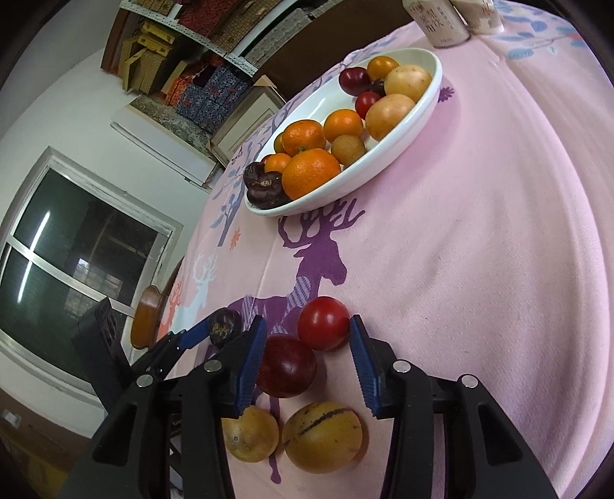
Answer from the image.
From where the picture was taken, the red tomato-looking fruit located at (323, 323) is about 12 centimeters away.
Relative to the camera, the point at (203, 94) sits at a depth of 109 centimeters.
When the point at (469, 222) and the point at (149, 223) are compared by distance to the camera, the closer is the point at (469, 222).
The dark red plum located at (286, 365) is at a depth of 11 centimeters.
The dark red plum located at (286, 365) and the red tomato-looking fruit located at (323, 323) are 3 centimeters apart.
The Euclidean distance from the point at (469, 222) to the point at (149, 223) measures 151 centimeters.
The camera sees the point at (346, 462) at a depth of 8 centimeters.
The point at (247, 290) is at a depth of 23 centimeters.
